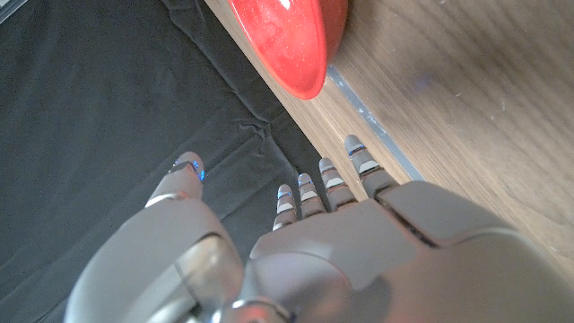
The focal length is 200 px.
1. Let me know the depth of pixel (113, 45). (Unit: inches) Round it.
Maybe 22 inches.
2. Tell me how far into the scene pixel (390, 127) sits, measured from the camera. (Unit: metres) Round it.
Close to 0.21 metres.
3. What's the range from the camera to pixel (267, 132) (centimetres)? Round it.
49 centimetres.
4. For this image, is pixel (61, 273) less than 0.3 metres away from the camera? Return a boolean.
False
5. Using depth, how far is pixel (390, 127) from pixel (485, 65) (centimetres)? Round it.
Roughly 10 centimetres.
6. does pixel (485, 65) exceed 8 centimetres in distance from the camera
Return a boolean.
True
